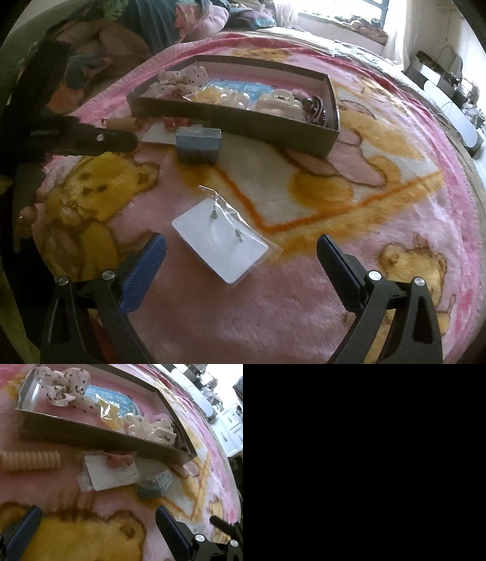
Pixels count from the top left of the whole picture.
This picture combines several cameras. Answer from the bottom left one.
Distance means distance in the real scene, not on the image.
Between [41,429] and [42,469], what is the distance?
0.039 meters

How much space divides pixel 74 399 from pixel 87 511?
0.139 metres

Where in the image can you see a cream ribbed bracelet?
(28,460)

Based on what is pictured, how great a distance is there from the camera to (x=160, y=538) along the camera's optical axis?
0.152 metres

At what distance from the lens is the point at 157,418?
10.64 inches

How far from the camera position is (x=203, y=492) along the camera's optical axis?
29.1 cm

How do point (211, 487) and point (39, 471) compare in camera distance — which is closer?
point (39, 471)

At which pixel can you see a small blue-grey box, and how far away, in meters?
(155, 486), 0.153 meters

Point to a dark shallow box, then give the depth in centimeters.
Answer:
[88, 437], 14.5 centimeters

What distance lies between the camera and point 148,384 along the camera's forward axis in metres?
0.345

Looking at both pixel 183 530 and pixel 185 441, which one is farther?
pixel 185 441

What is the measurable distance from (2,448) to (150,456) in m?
0.194

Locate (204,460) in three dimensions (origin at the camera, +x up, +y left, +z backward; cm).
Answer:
(0.9, -26.7, -40.0)

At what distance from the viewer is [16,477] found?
99 millimetres

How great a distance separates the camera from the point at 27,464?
10.3 centimetres

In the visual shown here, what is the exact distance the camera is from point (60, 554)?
88 mm

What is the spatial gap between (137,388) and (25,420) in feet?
1.034

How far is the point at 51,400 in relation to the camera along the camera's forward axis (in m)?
0.130

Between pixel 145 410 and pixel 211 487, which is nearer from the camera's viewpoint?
pixel 145 410

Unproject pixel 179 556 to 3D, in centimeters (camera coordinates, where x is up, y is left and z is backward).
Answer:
(-5.8, -4.0, -7.1)
